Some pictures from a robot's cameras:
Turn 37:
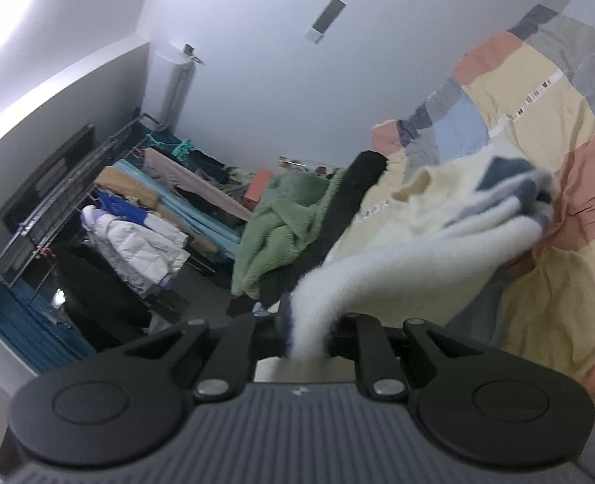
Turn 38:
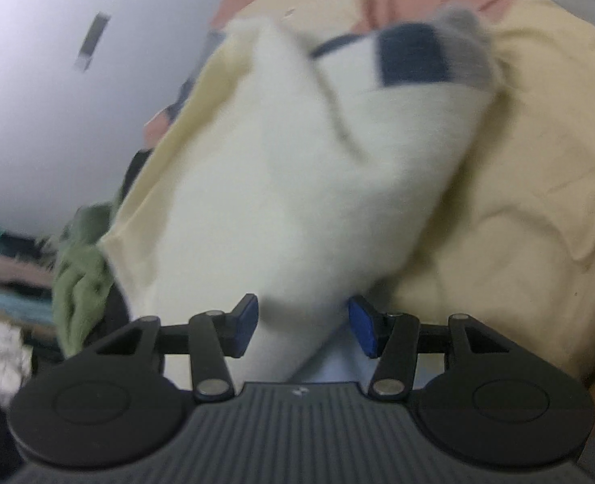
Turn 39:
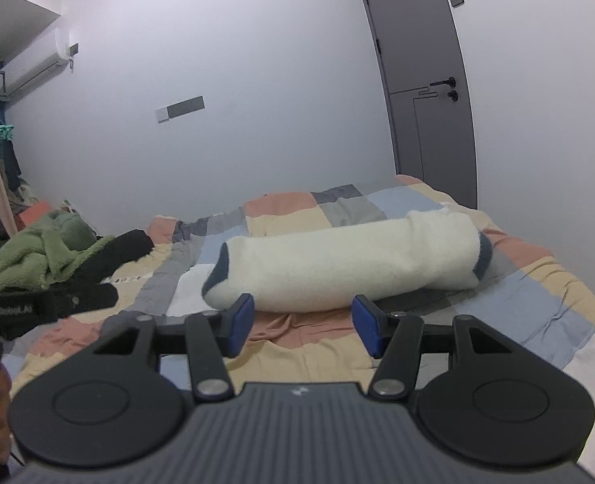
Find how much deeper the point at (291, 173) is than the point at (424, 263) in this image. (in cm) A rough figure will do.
169 centimeters, approximately.
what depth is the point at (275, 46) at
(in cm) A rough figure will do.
The depth is 177 centimeters.
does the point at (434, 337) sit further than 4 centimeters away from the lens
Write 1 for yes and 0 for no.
1
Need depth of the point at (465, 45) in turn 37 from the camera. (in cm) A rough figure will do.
Estimated at 133 centimeters.
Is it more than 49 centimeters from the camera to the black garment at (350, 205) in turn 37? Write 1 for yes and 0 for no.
1
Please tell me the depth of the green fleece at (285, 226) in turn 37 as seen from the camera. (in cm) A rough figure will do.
Approximately 109 centimeters.
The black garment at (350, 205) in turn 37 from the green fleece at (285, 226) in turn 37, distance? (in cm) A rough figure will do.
It's about 26 centimeters.
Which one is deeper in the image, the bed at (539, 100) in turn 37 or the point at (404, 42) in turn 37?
The point at (404, 42) in turn 37 is more distant.
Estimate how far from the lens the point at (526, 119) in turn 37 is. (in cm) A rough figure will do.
It's 41 centimeters away.
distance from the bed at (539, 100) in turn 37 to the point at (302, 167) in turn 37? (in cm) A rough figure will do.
It's about 220 centimeters.
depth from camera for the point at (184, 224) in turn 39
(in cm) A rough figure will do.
It's 113 centimeters away.
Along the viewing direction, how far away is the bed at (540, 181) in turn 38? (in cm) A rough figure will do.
10 centimeters.
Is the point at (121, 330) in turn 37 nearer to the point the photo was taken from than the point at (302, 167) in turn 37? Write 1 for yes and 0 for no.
1
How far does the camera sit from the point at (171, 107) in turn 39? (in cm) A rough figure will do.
Roughly 183 centimeters.
